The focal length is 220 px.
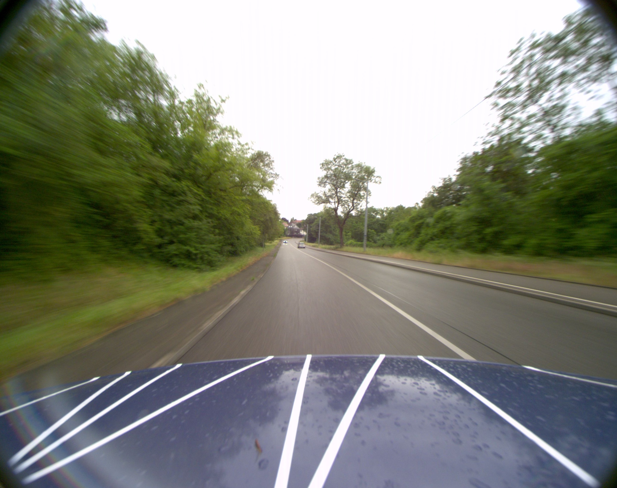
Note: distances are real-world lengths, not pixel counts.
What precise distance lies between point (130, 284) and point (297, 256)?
18.1 m

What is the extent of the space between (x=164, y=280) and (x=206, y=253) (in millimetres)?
3327

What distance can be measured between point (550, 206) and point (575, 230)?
4.72 feet

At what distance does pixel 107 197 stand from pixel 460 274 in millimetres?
12437

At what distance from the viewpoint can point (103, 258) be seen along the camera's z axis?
7648 mm

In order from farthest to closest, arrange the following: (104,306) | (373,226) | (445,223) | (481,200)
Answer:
(373,226) > (445,223) > (481,200) > (104,306)

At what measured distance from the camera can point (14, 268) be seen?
487cm

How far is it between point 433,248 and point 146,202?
18.4 meters

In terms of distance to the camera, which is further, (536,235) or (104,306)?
(536,235)

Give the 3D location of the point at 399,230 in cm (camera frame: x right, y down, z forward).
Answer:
(1165, -203, 2818)

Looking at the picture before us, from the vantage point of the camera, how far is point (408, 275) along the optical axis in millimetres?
9688

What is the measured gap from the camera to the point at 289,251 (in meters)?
36.5

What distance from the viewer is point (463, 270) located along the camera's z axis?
34.8ft

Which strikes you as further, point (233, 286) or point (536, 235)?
point (536, 235)

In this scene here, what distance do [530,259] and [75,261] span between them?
61.3 ft

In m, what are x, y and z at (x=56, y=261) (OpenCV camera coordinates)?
(-6.25, 0.38, 5.34)

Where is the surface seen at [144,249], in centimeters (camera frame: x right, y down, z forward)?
(-714, 11, 935)

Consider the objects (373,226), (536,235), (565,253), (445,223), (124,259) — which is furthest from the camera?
(373,226)

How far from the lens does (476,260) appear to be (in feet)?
37.5

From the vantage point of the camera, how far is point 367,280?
29.4 feet

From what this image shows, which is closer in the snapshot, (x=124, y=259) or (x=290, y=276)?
(x=124, y=259)

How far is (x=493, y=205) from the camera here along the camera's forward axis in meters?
12.8

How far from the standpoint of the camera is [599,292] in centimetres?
606
